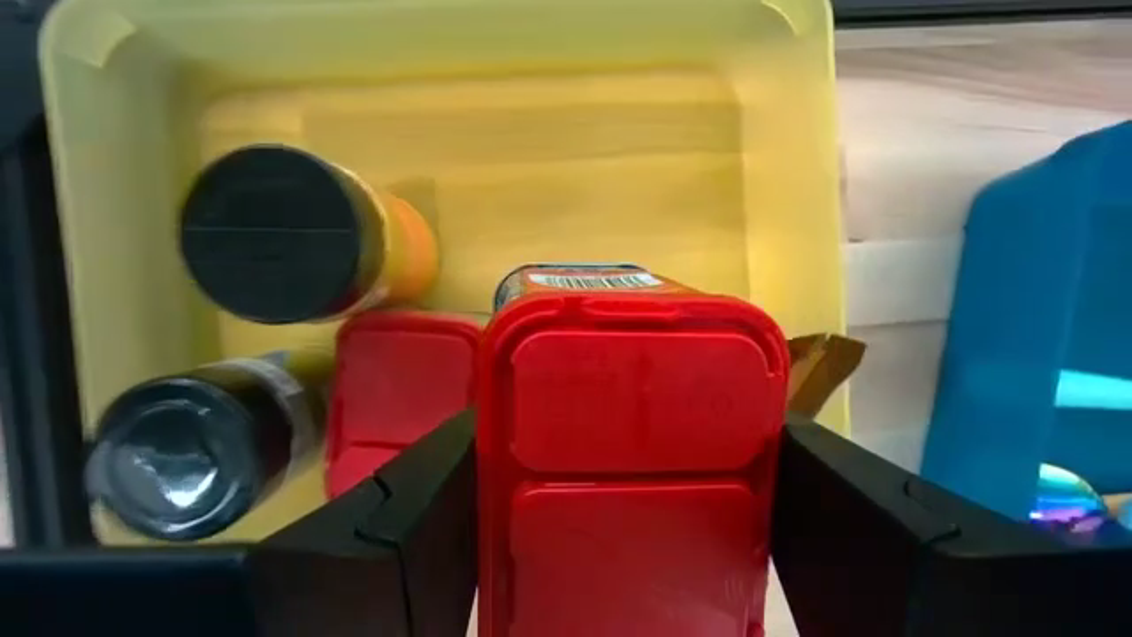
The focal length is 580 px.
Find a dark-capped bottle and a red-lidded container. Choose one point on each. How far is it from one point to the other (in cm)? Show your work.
Dark-capped bottle: pixel (191, 455), depth: about 14.7 cm
Red-lidded container: pixel (632, 462), depth: about 8.2 cm
Offset across the image: about 10.8 cm
Depth offset = 14.7 - 8.2 = 6.5 cm
Distance = sqrt(offset across the image^2 + depth offset^2) = sqrt(10.8^2 + 6.5^2) = 12.6 cm
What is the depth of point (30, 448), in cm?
22.5
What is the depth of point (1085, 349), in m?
0.270
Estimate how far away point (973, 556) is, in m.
0.054
